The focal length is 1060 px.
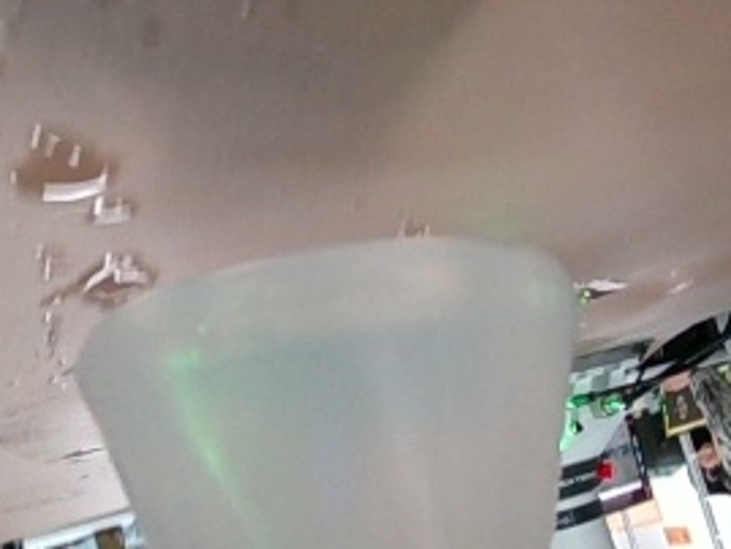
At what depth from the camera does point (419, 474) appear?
0.111m

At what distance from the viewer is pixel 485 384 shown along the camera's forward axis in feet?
0.378

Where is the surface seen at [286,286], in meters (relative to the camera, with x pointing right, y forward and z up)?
(-0.008, 0.111, -0.001)

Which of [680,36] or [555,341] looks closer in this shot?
[555,341]

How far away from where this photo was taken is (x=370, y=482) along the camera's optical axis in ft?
0.361

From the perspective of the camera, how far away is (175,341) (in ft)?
0.379

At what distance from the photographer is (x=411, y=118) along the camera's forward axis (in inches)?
9.56

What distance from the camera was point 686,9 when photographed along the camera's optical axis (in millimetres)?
217

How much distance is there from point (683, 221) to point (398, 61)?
31.5 centimetres

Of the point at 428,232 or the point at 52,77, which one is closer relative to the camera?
the point at 52,77

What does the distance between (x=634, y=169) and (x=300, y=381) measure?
0.270 metres

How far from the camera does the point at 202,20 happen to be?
17.0cm

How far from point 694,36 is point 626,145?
3.28 inches

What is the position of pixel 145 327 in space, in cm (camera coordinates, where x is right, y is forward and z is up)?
(-2.4, 11.8, -0.6)

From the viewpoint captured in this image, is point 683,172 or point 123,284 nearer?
point 123,284

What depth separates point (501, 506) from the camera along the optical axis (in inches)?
4.56

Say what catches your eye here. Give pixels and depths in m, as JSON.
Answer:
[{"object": "bottle", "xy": [338, 509], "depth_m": 0.110}]

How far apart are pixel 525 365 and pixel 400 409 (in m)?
0.017
